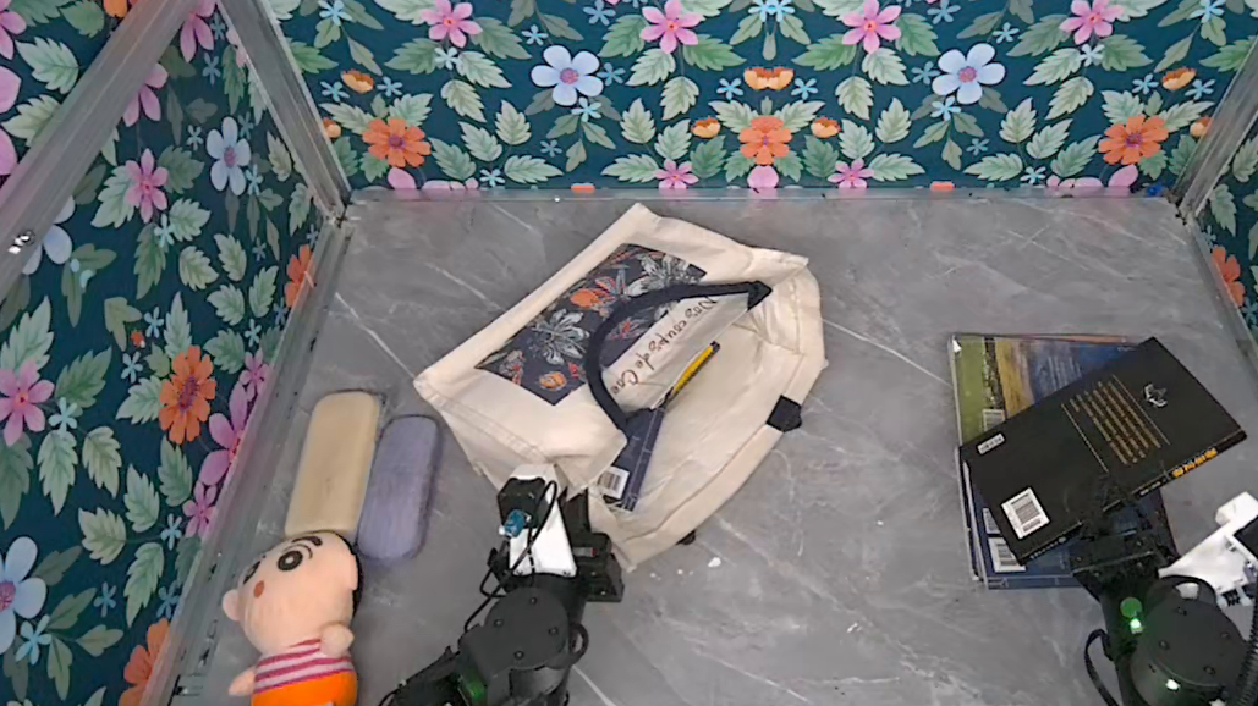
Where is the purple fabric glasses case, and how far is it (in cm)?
(405, 454), 94.7 cm
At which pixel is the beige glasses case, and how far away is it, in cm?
(329, 484), 91.3 cm
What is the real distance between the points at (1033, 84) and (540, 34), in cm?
61.5
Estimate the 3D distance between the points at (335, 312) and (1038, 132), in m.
0.94
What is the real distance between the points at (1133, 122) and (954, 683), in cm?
75.0
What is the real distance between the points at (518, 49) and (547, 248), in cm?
25.4
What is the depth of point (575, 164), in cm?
122.4
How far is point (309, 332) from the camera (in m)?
1.11
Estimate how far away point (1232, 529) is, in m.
0.65
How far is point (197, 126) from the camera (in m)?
0.96
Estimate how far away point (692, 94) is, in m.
1.14
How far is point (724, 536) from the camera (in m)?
0.92
